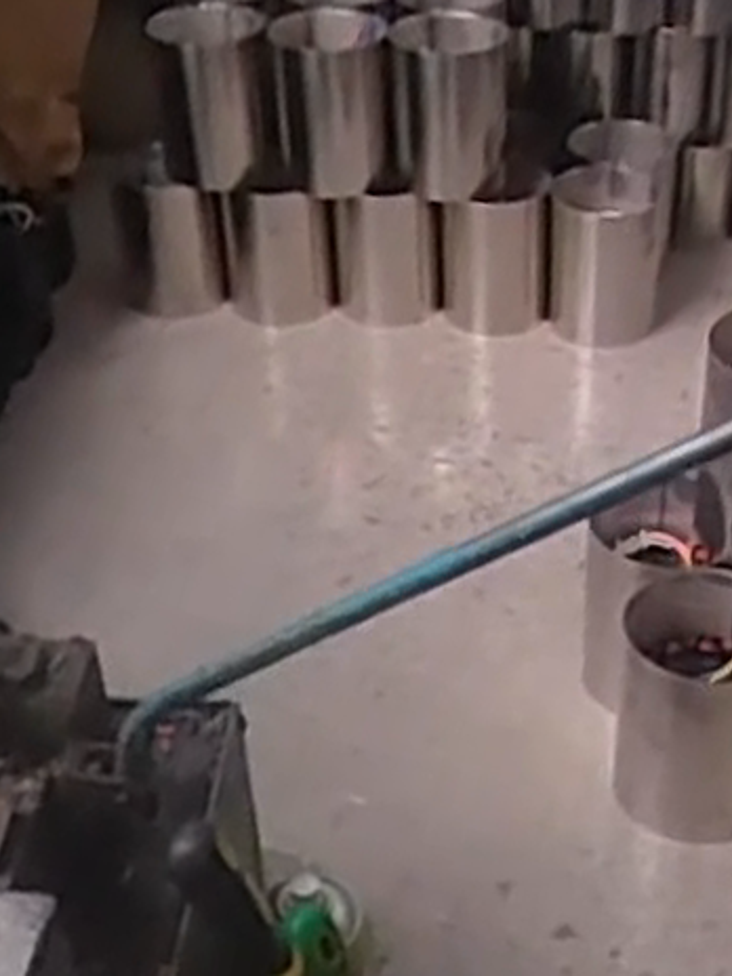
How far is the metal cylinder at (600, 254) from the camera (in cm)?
169.3
